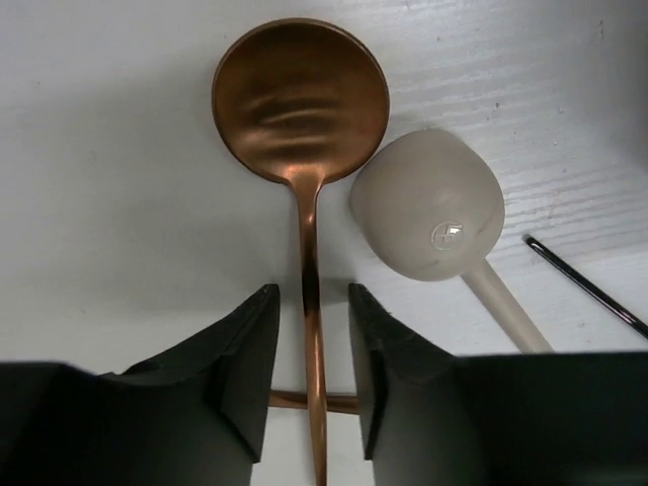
**Work out which of point (618, 201) and point (311, 61) is closer to the camera.
Options: point (618, 201) | point (311, 61)**
point (311, 61)

**Work out how far point (220, 53) is from the camera's viewpoint.
Options: 11 centimetres | 17 centimetres**
11 centimetres

**What depth would a depth sensor at the camera report for point (71, 187)?
Options: 25 centimetres | 13 centimetres**
13 centimetres

**What is the distance between the camera and point (469, 196)?
Options: 6 centimetres | 11 centimetres**
11 centimetres

**Is it the case that point (511, 458) lies farther from the camera than point (481, 100)?
Options: No | Yes**
No

